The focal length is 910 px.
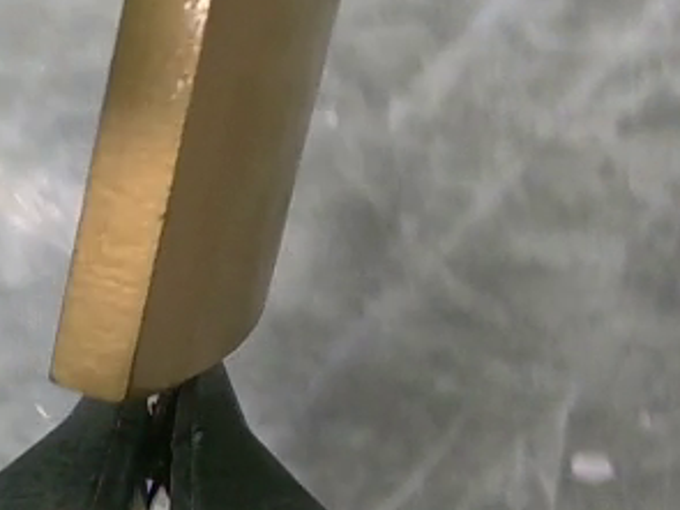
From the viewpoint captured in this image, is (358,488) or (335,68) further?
(335,68)

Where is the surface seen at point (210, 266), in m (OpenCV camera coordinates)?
(-0.015, 0.001, 0.106)

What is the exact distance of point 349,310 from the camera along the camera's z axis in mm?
210

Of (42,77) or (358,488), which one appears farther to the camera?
(42,77)

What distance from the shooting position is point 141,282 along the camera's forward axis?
3.81 inches

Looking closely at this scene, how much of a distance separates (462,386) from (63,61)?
4.94 inches

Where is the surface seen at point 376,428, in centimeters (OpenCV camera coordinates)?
(0.8, 3.8, 20.4)

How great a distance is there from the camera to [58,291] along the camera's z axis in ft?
0.692

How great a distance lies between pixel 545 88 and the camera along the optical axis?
22.1cm

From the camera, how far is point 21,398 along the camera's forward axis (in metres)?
0.206

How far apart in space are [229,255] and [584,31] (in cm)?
14.4

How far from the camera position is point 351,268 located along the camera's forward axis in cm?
21.2

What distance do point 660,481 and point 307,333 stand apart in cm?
8.0

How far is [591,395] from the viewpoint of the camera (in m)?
0.206

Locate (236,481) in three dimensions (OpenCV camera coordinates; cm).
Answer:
(-1.0, 2.2, 8.9)

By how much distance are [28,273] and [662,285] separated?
14.5cm

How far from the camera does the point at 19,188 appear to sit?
0.216 m

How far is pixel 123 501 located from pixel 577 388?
0.464ft

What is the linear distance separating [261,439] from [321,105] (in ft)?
0.263

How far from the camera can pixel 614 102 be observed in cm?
22.0
